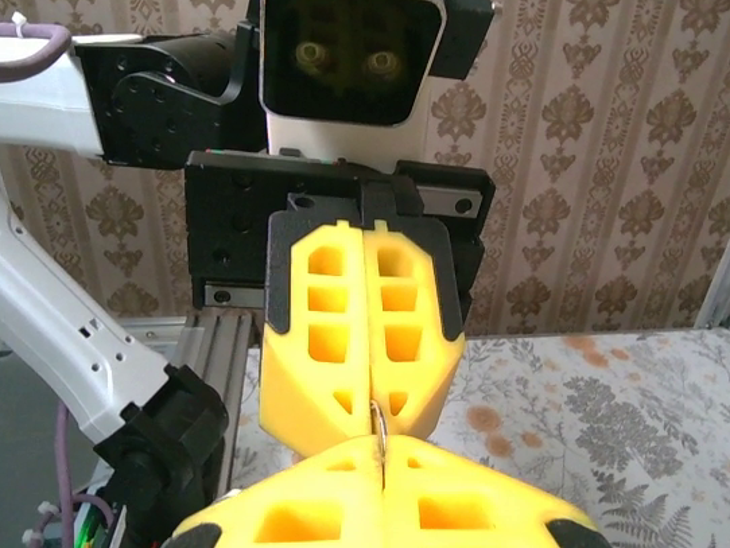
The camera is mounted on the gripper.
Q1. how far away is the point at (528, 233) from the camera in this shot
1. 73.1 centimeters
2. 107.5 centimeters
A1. 1

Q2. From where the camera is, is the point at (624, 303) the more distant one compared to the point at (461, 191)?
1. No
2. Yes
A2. 2

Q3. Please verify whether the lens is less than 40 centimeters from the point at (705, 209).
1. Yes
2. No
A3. 2

